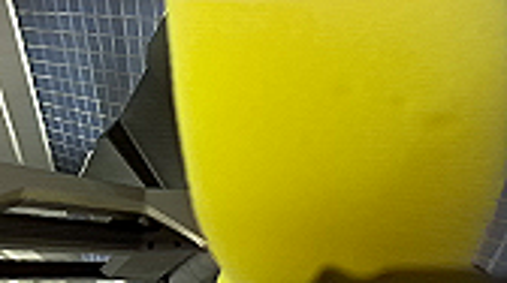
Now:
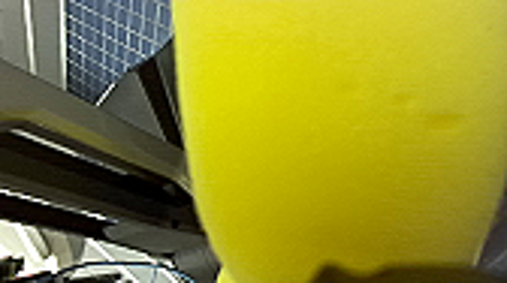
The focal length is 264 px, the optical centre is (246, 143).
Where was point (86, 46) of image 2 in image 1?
[63, 125]
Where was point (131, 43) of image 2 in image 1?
[101, 111]
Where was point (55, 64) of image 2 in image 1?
[40, 150]
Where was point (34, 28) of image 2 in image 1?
[13, 122]
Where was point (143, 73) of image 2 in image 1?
[112, 135]
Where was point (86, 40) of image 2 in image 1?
[62, 119]
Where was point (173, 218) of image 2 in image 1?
[148, 240]
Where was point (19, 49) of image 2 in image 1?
[3, 144]
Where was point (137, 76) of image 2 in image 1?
[107, 140]
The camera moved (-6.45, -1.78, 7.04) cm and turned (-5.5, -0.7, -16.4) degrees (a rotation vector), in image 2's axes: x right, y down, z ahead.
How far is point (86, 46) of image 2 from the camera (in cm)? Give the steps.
Match in image 1: (63, 125)
Lens distortion: small
With the camera's turn undone = (63, 125) rotated by (5.5, 0.7, 16.4) degrees = (80, 48)
Parallax in x = 80 - 86 = -6 px, too small to triangulate
Estimated depth ≈ 93.8 cm
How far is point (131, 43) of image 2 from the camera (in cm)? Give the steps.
Match in image 1: (101, 111)
Lens distortion: small
With the camera's turn undone = (101, 111) rotated by (5.5, 0.7, 16.4) degrees = (121, 45)
Parallax in x = 121 - 131 = -10 px
Pixels from centre = 121 - 246 = -125 px
Depth = (focal length · move right - pixels from centre · move ahead) / parallax = (264 · (-6.45) - (-125) · 7.04) / (-10) = (-1702.8 - (-880)) / (-10) = -822.8 / (-10) = 82.3 cm
